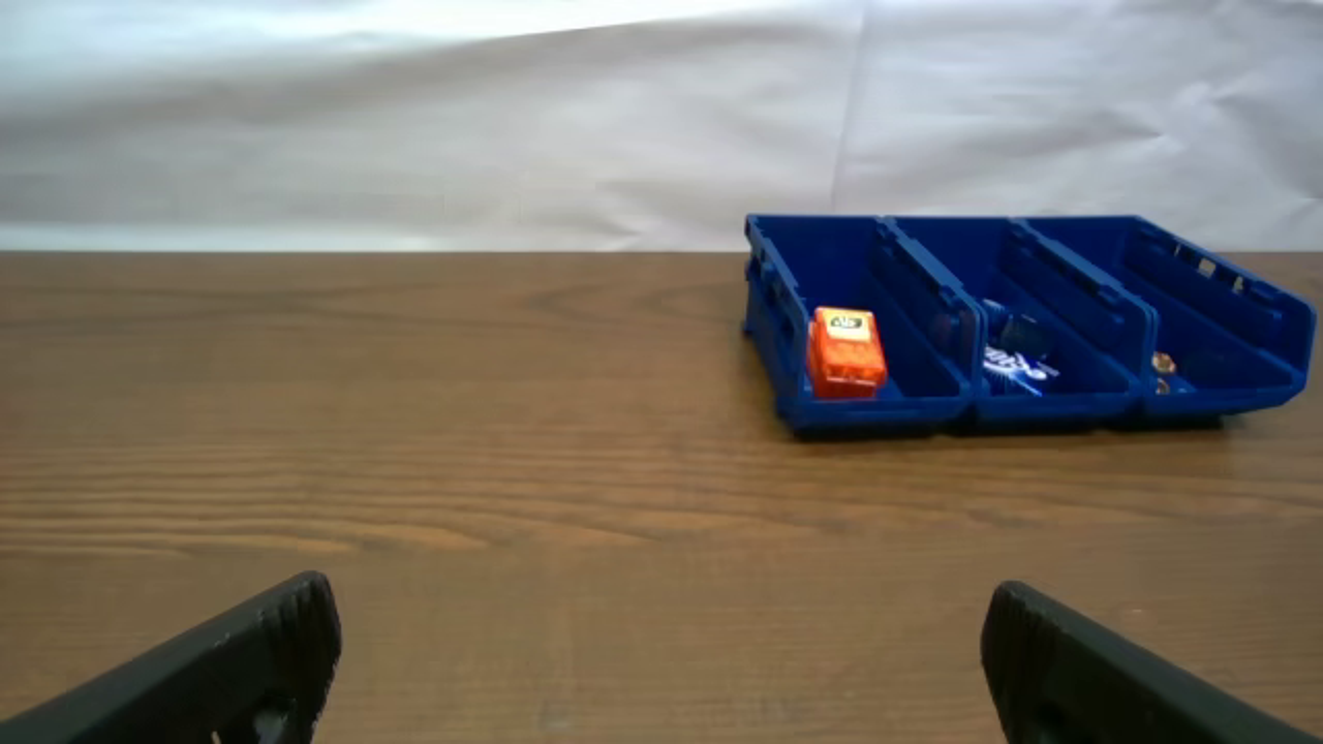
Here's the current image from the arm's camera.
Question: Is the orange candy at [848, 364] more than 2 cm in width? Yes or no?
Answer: Yes.

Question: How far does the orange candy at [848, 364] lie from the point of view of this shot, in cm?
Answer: 37.9 cm.

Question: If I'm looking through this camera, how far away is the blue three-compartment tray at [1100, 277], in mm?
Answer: 392 mm.

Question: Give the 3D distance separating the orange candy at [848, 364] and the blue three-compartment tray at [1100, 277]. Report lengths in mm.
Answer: 163 mm.

